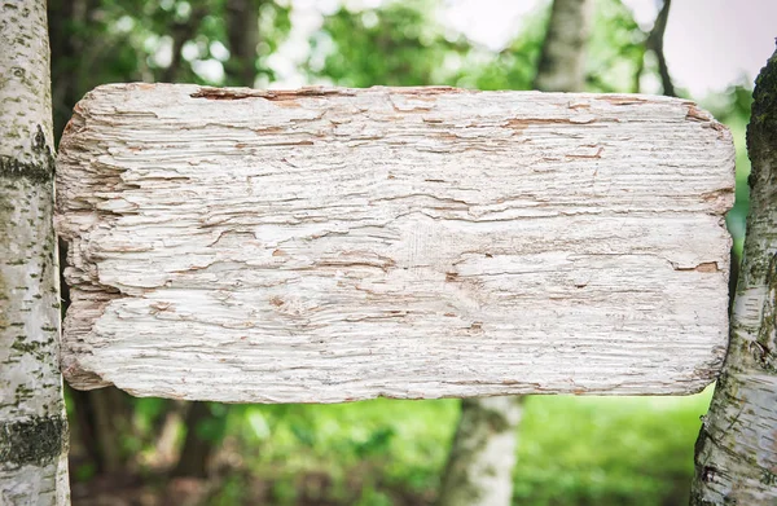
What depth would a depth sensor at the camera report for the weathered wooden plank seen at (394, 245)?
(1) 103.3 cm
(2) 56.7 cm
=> (2)
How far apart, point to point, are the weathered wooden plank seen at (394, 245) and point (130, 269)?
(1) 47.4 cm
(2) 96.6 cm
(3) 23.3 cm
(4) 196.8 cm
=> (3)
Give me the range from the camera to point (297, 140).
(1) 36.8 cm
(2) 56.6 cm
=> (2)
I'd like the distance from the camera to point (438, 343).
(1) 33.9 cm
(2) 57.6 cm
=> (2)
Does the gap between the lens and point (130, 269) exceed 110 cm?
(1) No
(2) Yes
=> (1)
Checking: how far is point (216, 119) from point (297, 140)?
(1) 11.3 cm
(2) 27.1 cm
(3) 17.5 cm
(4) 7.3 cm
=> (4)
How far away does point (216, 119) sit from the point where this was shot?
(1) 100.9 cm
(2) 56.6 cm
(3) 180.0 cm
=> (2)
